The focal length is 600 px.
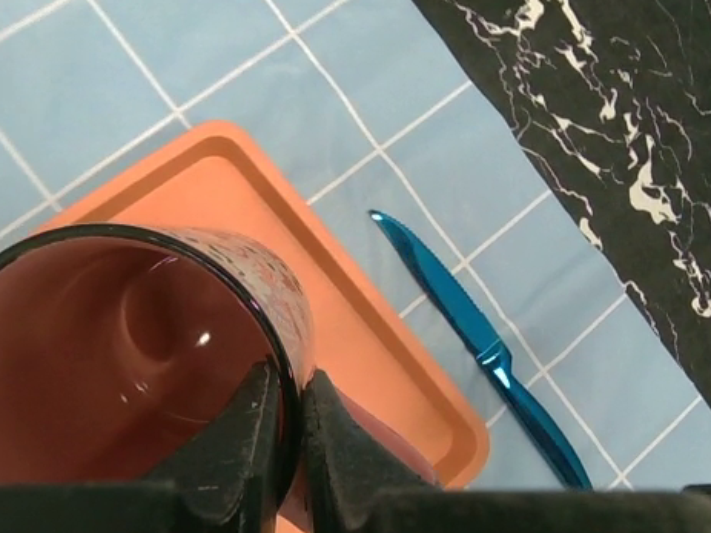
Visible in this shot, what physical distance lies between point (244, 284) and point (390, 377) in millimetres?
211

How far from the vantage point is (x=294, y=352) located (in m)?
0.137

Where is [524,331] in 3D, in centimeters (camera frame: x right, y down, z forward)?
(9.9, 3.9, 36.5)

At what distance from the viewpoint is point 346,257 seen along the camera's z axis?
0.996 feet

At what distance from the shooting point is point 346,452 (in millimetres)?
89

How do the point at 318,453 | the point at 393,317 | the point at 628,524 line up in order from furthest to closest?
the point at 393,317 → the point at 318,453 → the point at 628,524

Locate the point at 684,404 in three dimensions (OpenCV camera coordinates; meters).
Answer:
(0.205, 0.087, 0.391)

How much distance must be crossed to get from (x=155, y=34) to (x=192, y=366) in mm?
218

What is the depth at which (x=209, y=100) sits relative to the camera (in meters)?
0.329

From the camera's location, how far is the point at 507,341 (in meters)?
0.361

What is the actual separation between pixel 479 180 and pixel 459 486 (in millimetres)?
175

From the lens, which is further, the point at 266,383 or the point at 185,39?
the point at 185,39

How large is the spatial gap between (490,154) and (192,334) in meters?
0.244

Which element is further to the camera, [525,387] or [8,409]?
[525,387]

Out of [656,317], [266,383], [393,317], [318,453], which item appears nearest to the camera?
[318,453]

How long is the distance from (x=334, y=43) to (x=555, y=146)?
14.9 centimetres

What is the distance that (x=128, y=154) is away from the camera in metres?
0.313

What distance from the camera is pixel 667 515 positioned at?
0.112ft

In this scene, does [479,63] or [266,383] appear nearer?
[266,383]

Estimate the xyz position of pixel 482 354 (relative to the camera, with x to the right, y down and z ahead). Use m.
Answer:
(0.073, 0.051, 0.353)

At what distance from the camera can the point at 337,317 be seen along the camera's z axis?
32.2cm

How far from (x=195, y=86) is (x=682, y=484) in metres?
0.375

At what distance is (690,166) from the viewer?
0.412 m
